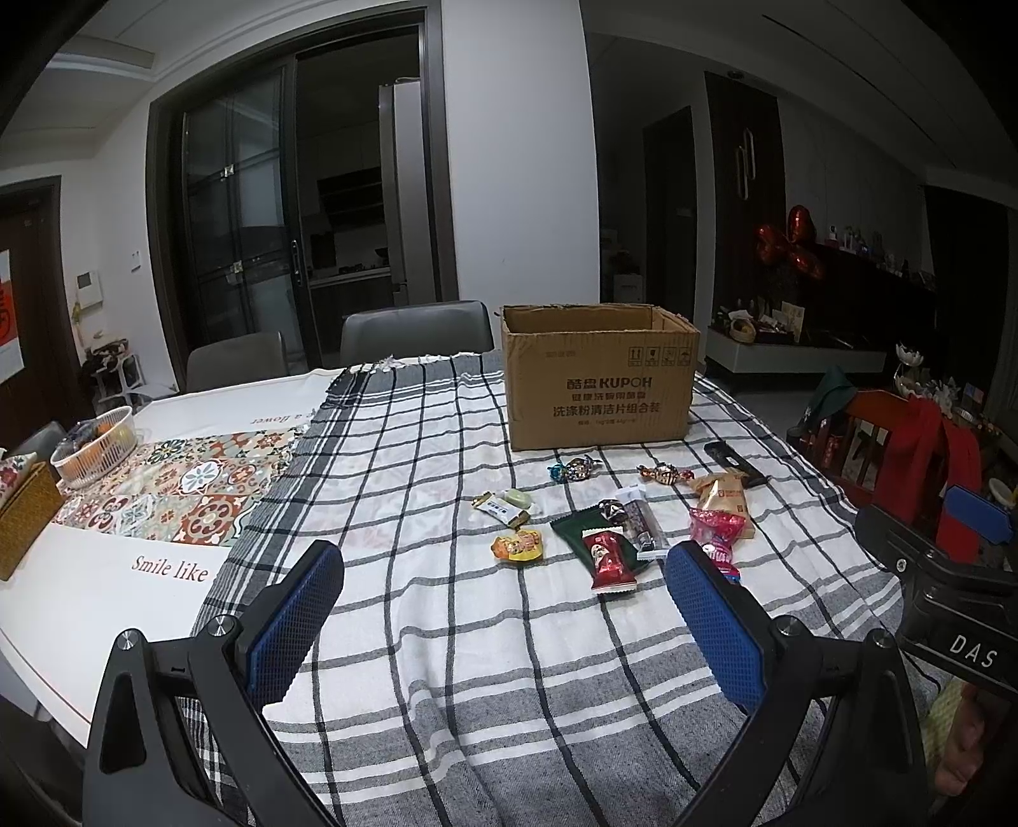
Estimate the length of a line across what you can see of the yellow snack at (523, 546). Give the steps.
True size: about 4.4 cm
Edge pixels: (492, 553), (542, 543)
Size in pixels = sqrt((542 - 492)^2 + (553 - 543)^2) = 51 px
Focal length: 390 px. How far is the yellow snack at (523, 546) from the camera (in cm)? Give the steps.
Depth = focal length * true size / size in pixels = 390 * 4.4 / 51 = 33.6 cm
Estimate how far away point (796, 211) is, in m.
1.910
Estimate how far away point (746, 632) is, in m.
0.062
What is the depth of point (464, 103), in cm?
112.8
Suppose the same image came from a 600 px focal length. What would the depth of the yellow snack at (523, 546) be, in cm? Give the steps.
Depth = focal length * true size / size in pixels = 600 * 4.4 / 51 = 51.8 cm
